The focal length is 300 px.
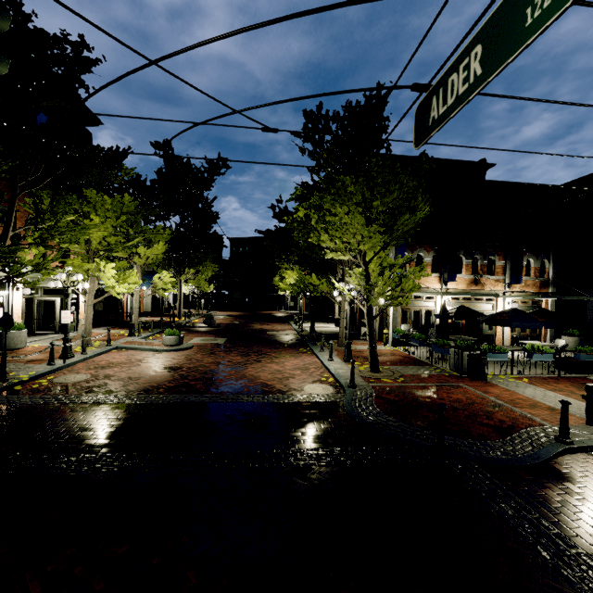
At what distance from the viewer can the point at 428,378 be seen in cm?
1068

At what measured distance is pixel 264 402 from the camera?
8133mm

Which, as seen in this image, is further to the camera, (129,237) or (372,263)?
(129,237)

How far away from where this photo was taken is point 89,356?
41.0 feet

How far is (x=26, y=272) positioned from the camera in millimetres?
8680

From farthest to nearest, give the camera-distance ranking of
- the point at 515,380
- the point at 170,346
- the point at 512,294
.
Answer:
the point at 512,294, the point at 170,346, the point at 515,380

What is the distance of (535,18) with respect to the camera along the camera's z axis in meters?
1.75

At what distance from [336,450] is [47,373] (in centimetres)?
1021

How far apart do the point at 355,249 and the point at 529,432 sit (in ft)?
22.4

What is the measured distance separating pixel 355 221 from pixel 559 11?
8.13m

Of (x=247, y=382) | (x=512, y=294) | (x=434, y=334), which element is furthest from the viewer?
(x=512, y=294)

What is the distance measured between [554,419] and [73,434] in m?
11.0

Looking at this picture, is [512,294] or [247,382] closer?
[247,382]

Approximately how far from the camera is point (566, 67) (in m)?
79.8

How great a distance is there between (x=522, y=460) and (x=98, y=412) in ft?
29.8

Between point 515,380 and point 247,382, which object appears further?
point 515,380

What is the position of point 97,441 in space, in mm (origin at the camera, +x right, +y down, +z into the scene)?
(-3883, 2833, 5793)

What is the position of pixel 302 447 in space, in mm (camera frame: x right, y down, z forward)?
(118, 2956, 5820)

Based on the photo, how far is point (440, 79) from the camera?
2.72 meters

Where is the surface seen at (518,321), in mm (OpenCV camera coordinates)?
(8929, 1025, 11930)

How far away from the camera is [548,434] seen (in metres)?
6.42

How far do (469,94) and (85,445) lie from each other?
770 centimetres

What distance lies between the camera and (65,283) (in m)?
11.7
